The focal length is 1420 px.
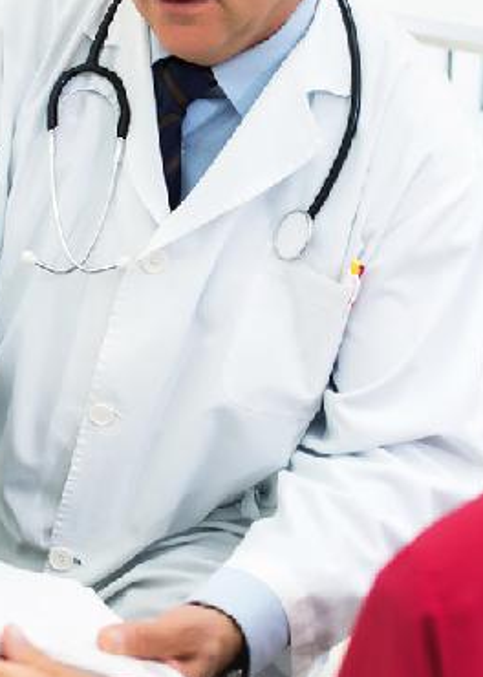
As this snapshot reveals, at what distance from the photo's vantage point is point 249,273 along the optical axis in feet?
4.33

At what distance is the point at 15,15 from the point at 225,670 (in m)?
0.68

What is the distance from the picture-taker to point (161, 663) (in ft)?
3.61

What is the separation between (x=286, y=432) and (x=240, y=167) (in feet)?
0.83

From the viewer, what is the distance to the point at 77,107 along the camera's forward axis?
4.54ft

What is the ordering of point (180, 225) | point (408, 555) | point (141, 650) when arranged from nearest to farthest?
1. point (408, 555)
2. point (141, 650)
3. point (180, 225)

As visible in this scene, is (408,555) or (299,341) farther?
(299,341)

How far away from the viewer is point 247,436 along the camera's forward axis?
1.33 meters

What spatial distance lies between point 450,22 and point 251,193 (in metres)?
1.39

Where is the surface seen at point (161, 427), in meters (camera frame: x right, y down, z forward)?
(-0.07, 0.08, 1.34)

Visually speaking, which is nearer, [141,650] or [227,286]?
[141,650]

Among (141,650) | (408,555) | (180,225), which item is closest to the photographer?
(408,555)

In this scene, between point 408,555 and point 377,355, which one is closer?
point 408,555

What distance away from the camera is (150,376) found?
1.31 meters

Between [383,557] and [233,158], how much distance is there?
0.39 m

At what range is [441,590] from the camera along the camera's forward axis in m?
0.63

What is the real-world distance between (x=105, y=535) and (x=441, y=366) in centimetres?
35

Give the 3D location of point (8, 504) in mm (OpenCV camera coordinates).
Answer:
(-226, 160, 1410)

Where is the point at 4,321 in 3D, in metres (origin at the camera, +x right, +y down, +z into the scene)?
(-0.23, -0.02, 1.42)

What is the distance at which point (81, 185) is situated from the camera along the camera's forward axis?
1.37 meters

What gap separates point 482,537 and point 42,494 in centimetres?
82

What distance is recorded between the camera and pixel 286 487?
4.24 ft

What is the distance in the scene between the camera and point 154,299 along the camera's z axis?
1314 millimetres
